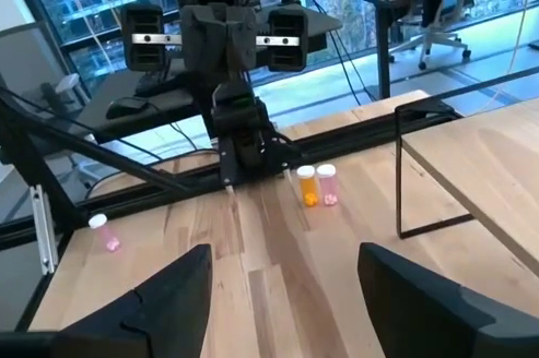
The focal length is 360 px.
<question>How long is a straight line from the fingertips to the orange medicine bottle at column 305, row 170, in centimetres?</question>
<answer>42.9 centimeters.</answer>
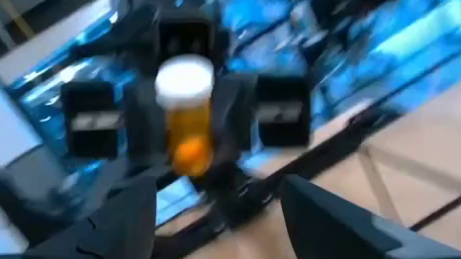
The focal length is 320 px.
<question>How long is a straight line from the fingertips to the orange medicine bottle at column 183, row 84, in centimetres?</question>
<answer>6.9 centimeters.</answer>
